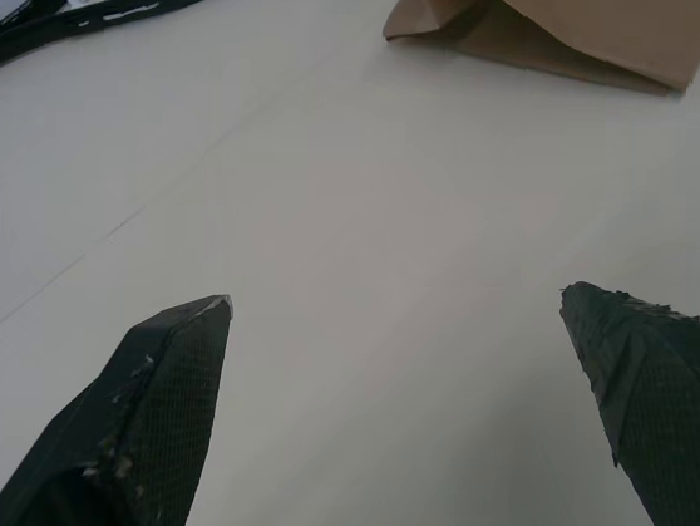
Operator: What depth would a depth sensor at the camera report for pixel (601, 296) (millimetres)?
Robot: 88 mm.
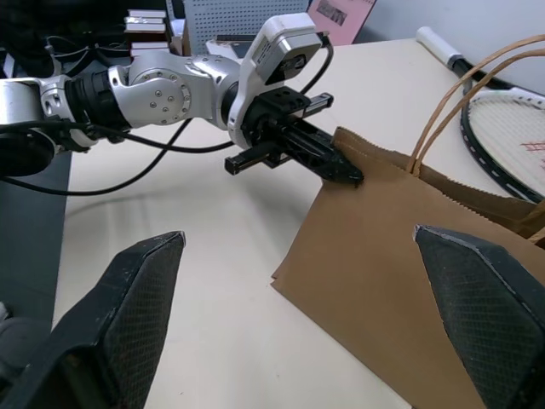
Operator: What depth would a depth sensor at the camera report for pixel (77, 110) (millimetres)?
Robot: 282 mm.
